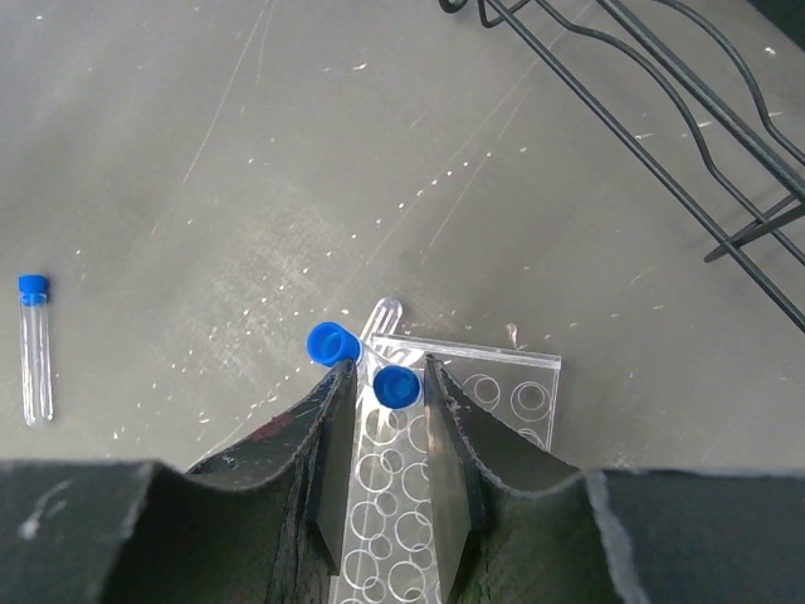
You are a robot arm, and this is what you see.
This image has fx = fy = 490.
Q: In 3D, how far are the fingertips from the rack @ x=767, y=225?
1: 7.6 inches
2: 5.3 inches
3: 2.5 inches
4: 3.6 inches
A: 2
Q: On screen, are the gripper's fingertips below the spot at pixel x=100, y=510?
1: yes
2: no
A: 2
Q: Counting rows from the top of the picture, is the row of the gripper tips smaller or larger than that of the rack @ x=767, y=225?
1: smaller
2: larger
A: 2
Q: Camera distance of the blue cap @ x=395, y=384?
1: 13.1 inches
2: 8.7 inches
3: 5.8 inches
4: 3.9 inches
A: 3
